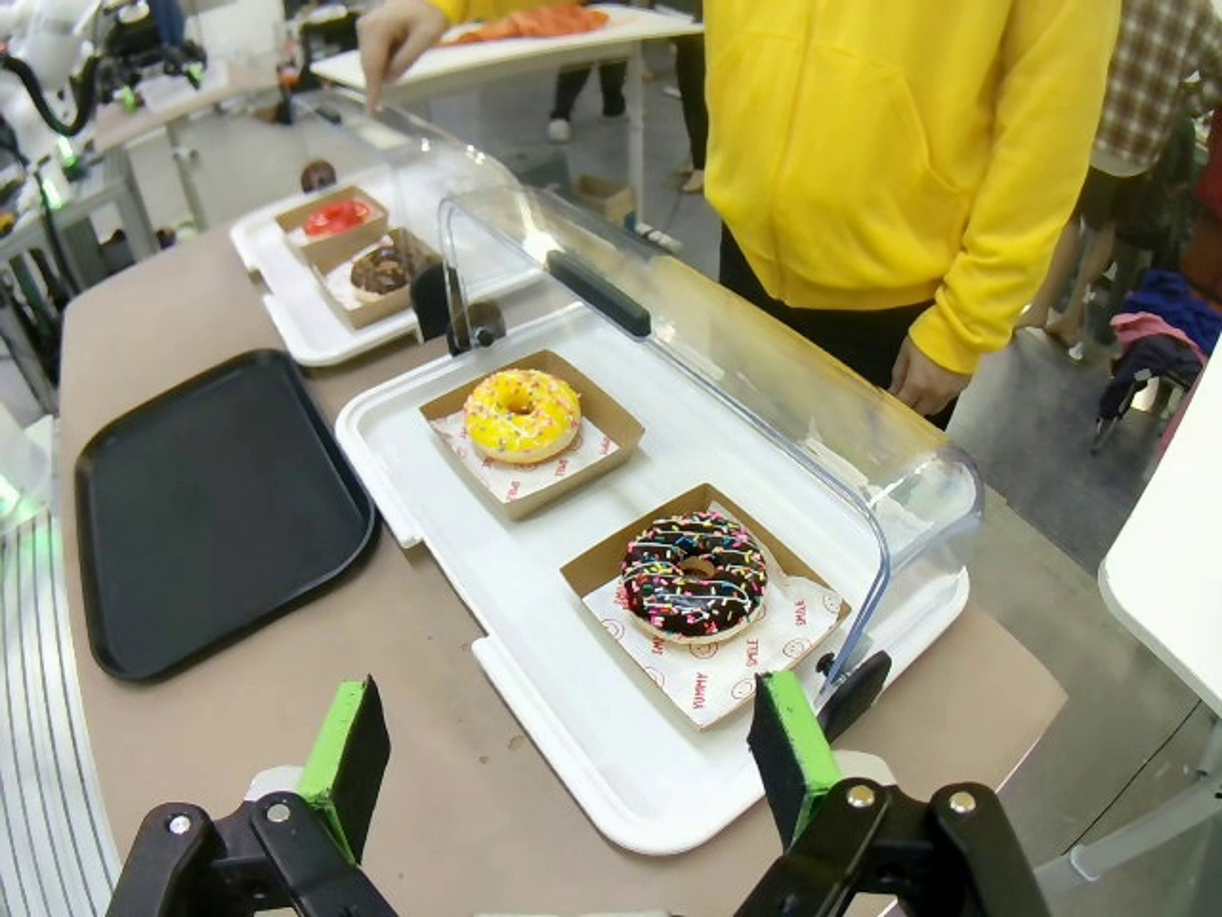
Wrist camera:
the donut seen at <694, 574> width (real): 4in.
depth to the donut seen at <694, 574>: 18in.
